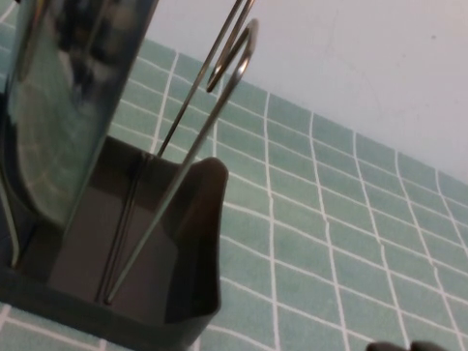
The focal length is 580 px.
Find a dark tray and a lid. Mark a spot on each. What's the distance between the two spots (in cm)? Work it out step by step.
Dark tray: pixel (164, 302), depth ≈ 32.9 cm
Lid: pixel (73, 89), depth ≈ 18.7 cm
Difference across the image ≈ 9.0 cm
Depth difference = 32.9 - 18.7 = 14.2 cm
Distance = sqrt(difference across the image^2 + depth difference^2) = sqrt(9.0^2 + 14.2^2) = 16.8 cm
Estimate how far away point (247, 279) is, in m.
0.372
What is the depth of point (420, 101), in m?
0.568
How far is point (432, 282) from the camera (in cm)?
46.6
